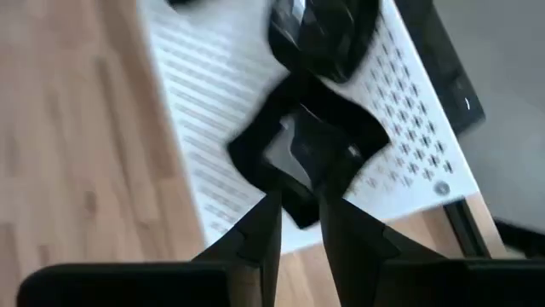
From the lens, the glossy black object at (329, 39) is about 19.7 centimeters away.
